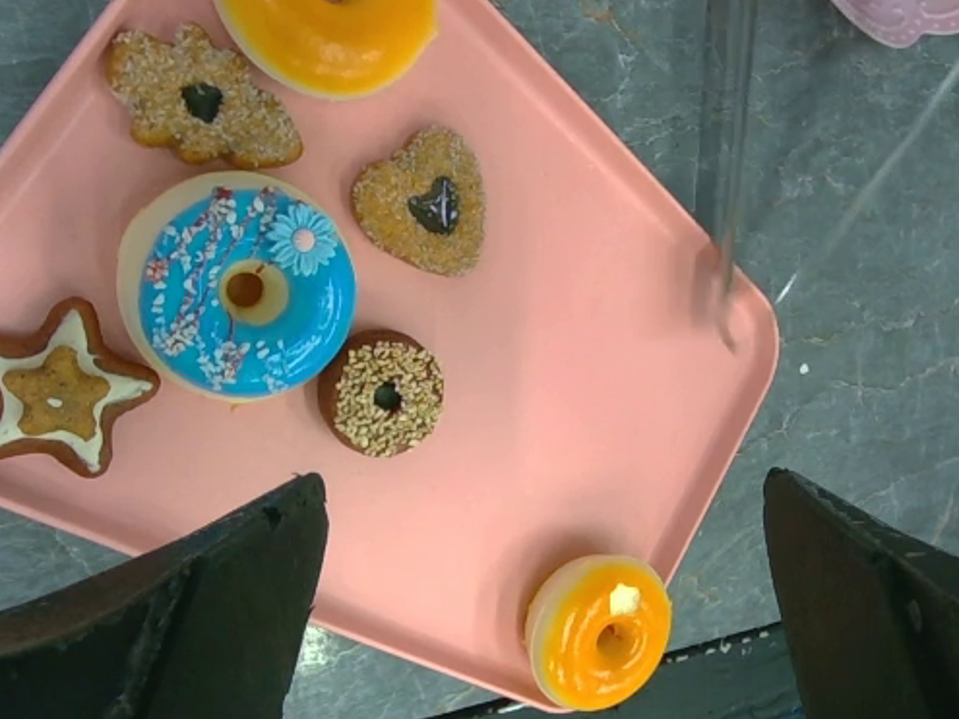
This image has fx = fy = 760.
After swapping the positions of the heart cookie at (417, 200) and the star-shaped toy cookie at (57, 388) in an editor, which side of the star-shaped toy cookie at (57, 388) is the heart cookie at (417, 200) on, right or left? left
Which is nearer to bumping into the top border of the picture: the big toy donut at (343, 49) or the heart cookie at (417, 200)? the big toy donut
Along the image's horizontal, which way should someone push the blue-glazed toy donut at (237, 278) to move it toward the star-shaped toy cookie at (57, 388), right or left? left
